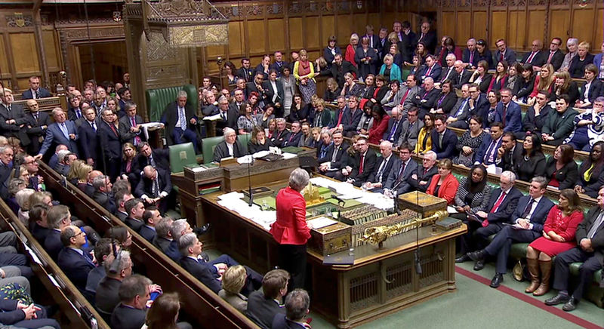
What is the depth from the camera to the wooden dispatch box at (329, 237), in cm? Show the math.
Opposite edges: (307, 245), (351, 233)
True size parallel to the image plane ≈ 37.8 cm
Size in pixels = sqrt((351 - 307)^2 + (245 - 233)^2) = 46 px
Focal length ≈ 600 px
Depth = focal length * true size / size in pixels = 600 * 37.8 / 46 = 493.0 cm
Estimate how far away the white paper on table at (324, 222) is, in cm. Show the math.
Opposite edges: (307, 226), (335, 220)
True size parallel to the image plane ≈ 24.5 cm
Size in pixels = sqrt((335 - 307)^2 + (226 - 220)^2) = 29 px
Depth = focal length * true size / size in pixels = 600 * 24.5 / 29 = 506.9 cm
